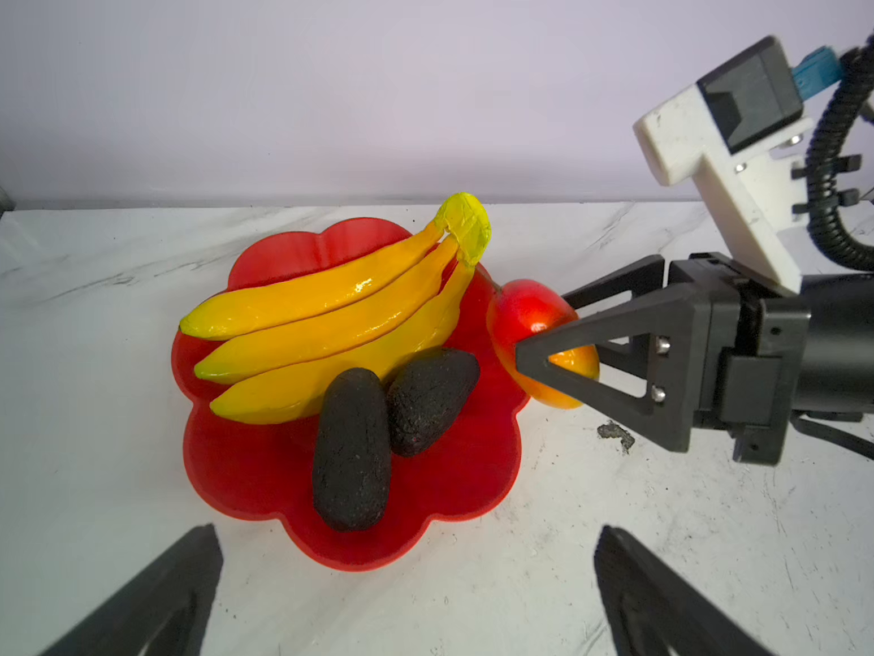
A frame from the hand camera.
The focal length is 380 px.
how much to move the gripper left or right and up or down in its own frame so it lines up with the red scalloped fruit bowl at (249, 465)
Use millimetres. left: 101 mm and down: 91 mm
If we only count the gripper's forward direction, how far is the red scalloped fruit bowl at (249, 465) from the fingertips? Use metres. 0.122 m
